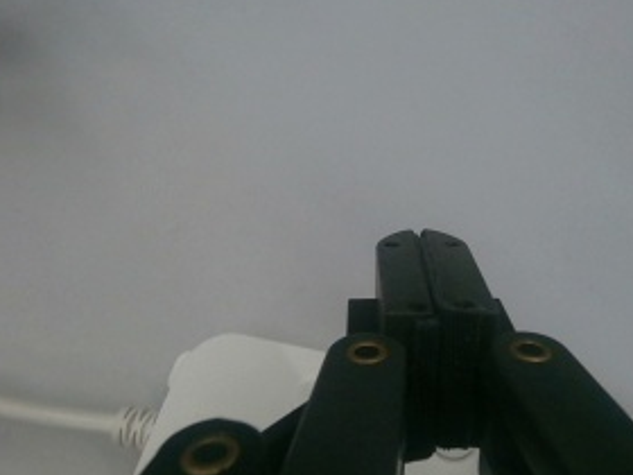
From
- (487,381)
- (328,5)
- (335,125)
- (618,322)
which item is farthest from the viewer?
(328,5)

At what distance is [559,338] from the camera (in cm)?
18.7

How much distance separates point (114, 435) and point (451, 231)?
15.1 centimetres

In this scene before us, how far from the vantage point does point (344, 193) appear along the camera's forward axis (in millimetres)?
231

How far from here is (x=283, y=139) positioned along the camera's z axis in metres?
0.252

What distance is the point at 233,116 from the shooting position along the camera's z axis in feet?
0.861

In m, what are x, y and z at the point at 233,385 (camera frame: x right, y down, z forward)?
(-0.025, 0.046, 0.156)

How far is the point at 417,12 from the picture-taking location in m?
0.303

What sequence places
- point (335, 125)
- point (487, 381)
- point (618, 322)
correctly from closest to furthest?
point (487, 381) < point (618, 322) < point (335, 125)

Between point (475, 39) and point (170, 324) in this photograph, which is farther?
point (475, 39)

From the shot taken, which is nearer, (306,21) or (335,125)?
(335,125)

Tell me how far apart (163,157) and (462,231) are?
0.149 metres

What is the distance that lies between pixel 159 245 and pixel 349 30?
0.173 metres

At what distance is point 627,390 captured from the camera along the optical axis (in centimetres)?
17.5

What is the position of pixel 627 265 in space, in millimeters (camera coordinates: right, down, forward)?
(136, 12, 202)

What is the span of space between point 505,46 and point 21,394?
29.4 centimetres

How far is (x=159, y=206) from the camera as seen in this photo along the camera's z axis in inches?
9.19

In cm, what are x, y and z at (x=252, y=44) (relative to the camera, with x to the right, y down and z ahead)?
(-3.7, -11.4, 29.3)

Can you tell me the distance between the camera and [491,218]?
0.219 m

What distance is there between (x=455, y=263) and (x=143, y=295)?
0.512ft

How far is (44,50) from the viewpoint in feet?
0.981

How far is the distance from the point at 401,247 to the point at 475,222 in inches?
5.13

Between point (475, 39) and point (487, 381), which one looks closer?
point (487, 381)
